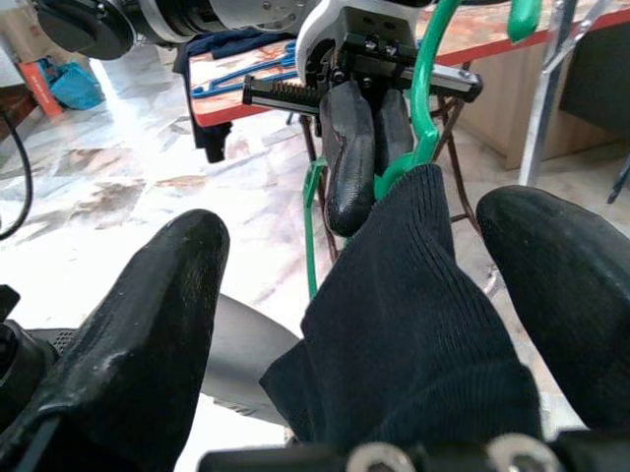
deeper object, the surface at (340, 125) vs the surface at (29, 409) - the surface at (340, 125)
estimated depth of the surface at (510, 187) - 9.9 cm
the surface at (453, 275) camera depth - 8.0 cm
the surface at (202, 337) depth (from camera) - 7.4 cm
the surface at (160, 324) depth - 6.2 cm
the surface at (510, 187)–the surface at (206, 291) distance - 7.6 cm
